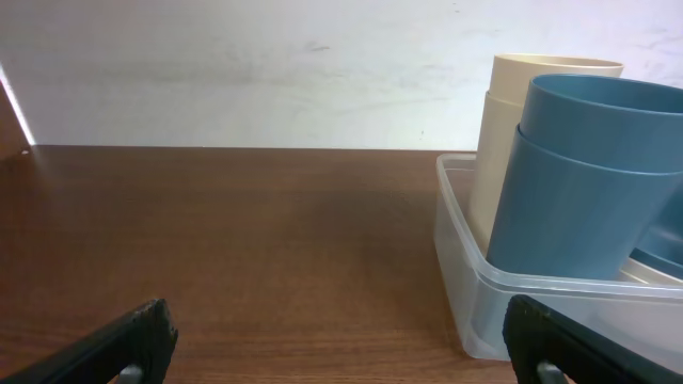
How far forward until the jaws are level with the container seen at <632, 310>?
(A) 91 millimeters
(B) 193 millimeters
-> A
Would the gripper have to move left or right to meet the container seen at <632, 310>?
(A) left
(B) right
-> B
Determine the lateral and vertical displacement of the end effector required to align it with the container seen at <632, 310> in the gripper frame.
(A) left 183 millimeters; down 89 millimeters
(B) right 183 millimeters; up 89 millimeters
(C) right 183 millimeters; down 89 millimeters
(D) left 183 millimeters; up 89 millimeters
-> C
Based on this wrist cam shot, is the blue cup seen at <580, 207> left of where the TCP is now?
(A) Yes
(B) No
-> B
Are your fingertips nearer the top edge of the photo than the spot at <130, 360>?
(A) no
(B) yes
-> B
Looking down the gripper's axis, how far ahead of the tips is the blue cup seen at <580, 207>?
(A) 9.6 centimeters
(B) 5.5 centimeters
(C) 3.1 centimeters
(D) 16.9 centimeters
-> A
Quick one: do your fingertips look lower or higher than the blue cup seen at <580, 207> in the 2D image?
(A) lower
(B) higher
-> A
